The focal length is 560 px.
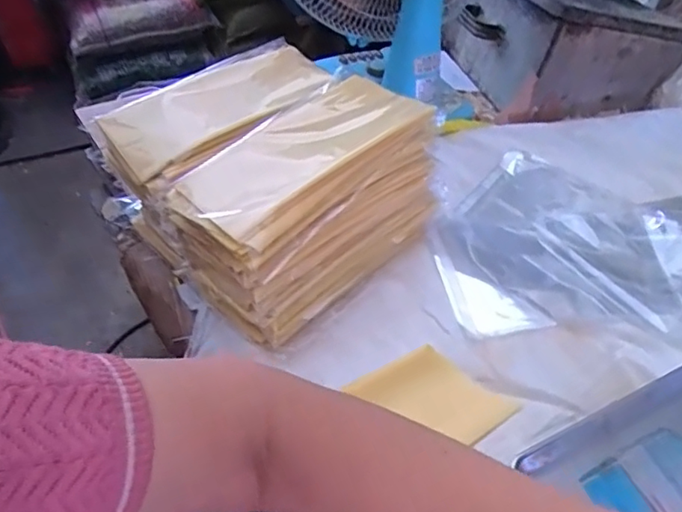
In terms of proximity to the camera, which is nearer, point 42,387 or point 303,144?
point 42,387

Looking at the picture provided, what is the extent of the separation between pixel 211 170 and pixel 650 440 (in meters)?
0.463

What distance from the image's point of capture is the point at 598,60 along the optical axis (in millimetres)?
896

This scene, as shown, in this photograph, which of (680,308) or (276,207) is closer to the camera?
(276,207)

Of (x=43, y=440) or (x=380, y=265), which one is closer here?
(x=43, y=440)

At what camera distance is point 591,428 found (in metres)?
0.438

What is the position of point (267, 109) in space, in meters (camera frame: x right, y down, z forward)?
(-0.087, -0.172, 0.654)

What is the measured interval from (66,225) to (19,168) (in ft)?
0.919

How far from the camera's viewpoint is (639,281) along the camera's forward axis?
67.5cm

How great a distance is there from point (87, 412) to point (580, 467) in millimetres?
359

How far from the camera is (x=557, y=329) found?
61.0 cm

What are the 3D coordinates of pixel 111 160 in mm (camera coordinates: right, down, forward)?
(-268, -111, 648)

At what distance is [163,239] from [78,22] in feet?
3.751

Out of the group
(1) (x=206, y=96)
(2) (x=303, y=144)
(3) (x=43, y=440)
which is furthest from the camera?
(1) (x=206, y=96)

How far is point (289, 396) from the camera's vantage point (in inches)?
11.00

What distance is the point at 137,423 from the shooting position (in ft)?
0.751

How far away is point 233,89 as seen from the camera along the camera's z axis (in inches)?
26.34

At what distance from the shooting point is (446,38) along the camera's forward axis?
1.168 m

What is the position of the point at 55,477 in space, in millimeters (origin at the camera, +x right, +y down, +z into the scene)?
(-103, 80, 201)

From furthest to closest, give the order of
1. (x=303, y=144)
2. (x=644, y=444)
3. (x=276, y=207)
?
(x=303, y=144), (x=276, y=207), (x=644, y=444)

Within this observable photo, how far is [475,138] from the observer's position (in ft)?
2.777

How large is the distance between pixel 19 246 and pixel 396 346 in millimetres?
1164

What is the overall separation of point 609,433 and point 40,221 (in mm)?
1381
